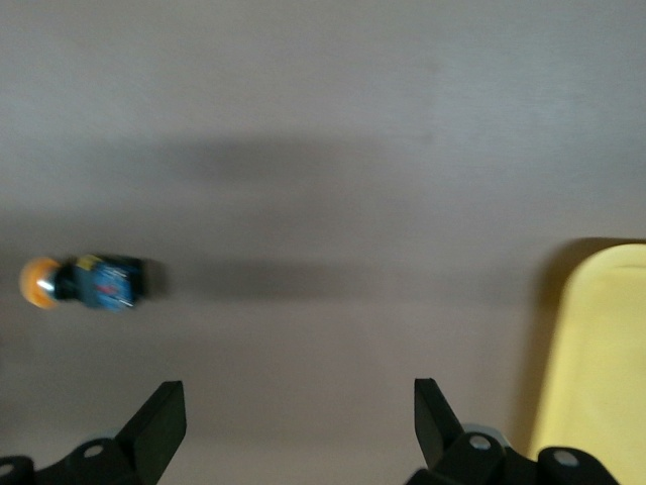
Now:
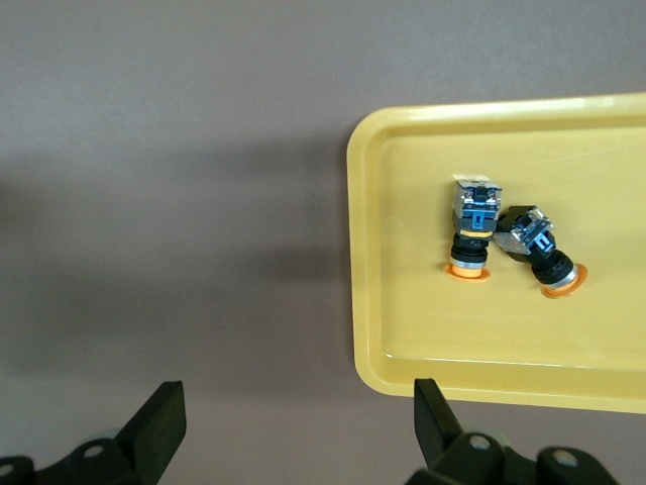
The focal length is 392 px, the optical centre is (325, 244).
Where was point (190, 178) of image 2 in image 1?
[344, 288]
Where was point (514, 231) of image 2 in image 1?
out of view
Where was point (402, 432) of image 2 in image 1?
out of view
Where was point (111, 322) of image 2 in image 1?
[200, 442]
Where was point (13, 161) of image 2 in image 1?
[107, 247]
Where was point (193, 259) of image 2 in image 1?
[327, 377]
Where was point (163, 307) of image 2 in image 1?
[274, 429]
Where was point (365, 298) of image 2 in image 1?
[550, 441]
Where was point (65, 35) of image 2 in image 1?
[213, 111]
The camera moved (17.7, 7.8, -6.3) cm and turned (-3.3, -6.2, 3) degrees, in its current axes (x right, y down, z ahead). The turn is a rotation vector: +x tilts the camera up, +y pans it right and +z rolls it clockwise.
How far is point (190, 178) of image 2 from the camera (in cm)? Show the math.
In image 1: (344, 288)
Lens distortion: small
With the camera's turn undone = (344, 288) rotated by (3.3, 6.2, -3) degrees = (388, 263)
Disparity in x = 388 - 190 = 198 px
Pixels from centre = 388 - 325 = 63 px
Depth = (focal length · move right - pixels from centre · move ahead) / disparity = (392 · 17.7 - 63 · (-6.3)) / 198 = (6938.4 - (-396.9)) / 198 = 7335.3 / 198 = 37.0 cm
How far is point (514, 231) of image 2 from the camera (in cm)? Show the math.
In image 1: out of view, so can't triangulate
Estimated depth ≈ 29.7 cm
